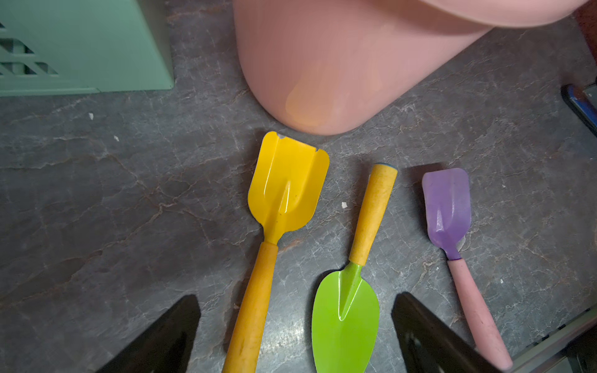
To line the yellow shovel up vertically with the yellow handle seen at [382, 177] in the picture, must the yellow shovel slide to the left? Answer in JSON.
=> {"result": "no"}
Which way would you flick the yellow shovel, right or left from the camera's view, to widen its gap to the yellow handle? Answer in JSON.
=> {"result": "left"}
